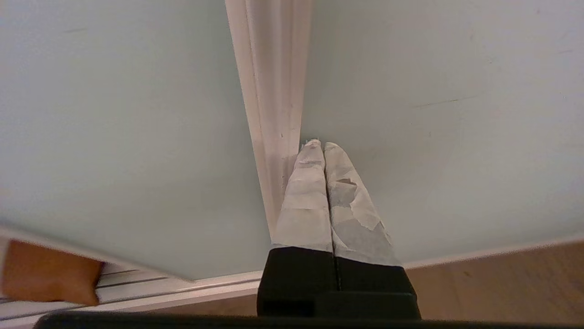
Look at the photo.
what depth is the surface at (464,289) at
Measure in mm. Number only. 910
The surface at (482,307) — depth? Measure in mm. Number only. 886
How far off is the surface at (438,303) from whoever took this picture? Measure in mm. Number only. 884
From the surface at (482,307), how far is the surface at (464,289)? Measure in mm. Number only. 65
